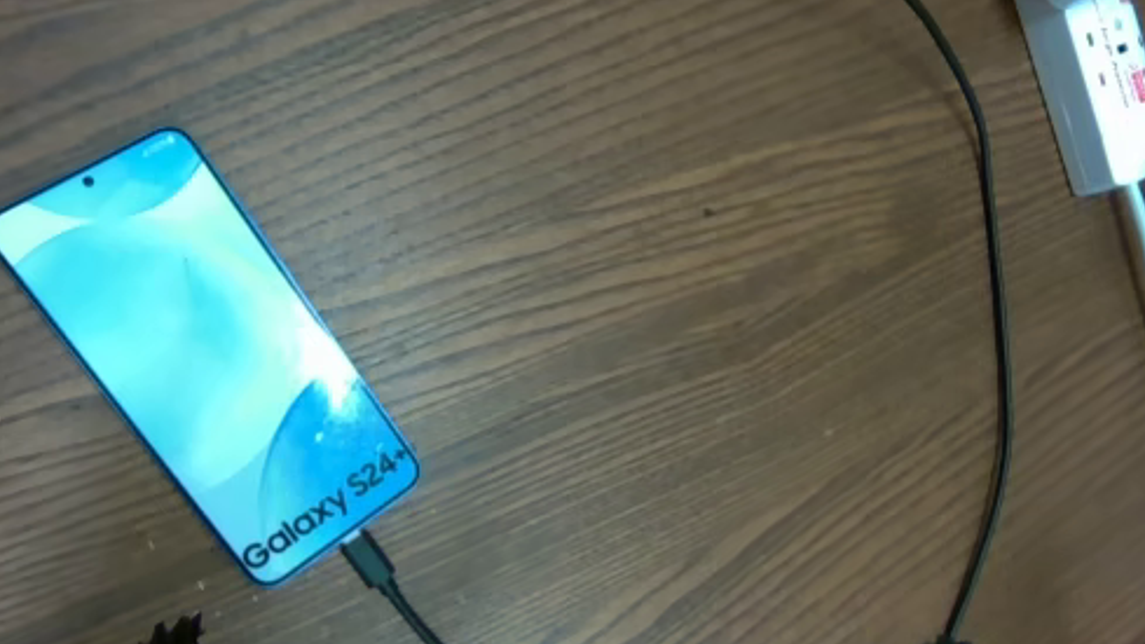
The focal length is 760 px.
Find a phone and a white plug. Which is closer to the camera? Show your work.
Phone: at (132, 247), depth ~ 26.4 cm
White plug: at (1089, 50), depth ~ 40.9 cm
Depths: 26.4 < 40.9
Closer to the camera: phone
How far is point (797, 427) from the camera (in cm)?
37.1
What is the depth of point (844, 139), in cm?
38.1
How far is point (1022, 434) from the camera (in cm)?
42.4
